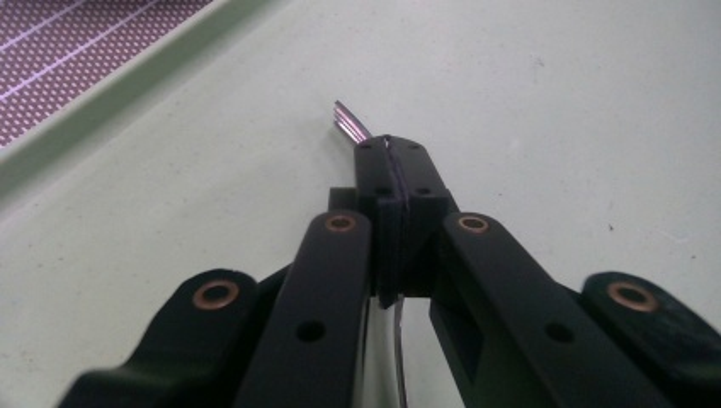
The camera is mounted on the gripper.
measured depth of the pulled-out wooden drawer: no pulled-out wooden drawer in this image
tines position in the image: column 349, row 119
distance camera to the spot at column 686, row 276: 15.3 centimetres
